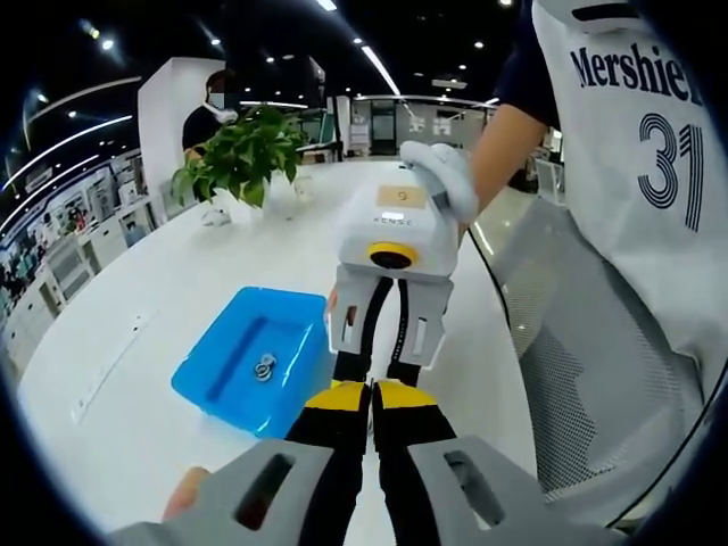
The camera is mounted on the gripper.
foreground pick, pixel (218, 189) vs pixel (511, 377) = pixel (511, 377)
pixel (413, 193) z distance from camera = 12 cm
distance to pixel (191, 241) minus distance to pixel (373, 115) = -485 cm
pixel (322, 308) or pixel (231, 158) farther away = pixel (231, 158)
